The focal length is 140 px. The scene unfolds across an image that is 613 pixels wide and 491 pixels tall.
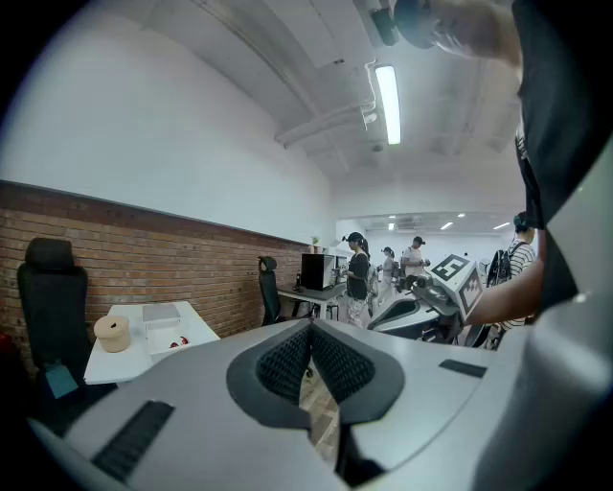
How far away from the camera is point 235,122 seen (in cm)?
120.1

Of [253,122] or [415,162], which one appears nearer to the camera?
[253,122]

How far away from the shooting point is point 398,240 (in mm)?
5546

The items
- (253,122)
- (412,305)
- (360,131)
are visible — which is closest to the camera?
(412,305)

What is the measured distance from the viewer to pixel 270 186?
1.743m

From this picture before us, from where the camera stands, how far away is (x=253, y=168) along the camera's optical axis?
1.489 m

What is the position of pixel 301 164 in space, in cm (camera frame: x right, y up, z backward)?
(-14.1, 145.1, -235.1)

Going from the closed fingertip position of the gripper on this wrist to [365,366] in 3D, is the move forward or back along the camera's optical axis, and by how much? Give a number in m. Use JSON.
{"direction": "back", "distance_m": 0.054}

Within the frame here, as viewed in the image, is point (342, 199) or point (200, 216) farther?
point (342, 199)

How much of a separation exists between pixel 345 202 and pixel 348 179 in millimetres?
590

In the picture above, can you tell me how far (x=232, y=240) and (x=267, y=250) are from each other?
0.535 metres

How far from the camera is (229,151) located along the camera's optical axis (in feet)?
3.942

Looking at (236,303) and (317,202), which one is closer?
(236,303)

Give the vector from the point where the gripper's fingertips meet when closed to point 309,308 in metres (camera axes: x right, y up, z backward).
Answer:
(0.005, -1.172, -2.623)

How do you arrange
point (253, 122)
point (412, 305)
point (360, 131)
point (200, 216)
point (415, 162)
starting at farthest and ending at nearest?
point (415, 162) → point (360, 131) → point (253, 122) → point (200, 216) → point (412, 305)

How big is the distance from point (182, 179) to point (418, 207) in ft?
11.628

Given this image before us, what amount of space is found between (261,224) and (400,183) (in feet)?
9.506

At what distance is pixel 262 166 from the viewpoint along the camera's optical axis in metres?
1.612

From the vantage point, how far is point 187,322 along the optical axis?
64.4 cm

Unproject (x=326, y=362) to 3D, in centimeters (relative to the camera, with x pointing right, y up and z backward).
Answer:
(1.1, -7.7, -8.2)

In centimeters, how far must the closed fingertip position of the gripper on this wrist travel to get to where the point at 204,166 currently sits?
149.7

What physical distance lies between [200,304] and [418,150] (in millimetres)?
4124

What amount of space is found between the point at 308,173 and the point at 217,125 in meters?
1.796

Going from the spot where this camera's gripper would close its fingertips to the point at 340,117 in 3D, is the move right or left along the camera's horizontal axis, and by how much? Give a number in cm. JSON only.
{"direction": "right", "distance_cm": 36.2}

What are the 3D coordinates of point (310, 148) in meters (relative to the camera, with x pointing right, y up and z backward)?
(0.030, 1.836, -2.393)

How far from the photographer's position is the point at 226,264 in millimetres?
1361

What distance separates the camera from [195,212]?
0.987 metres
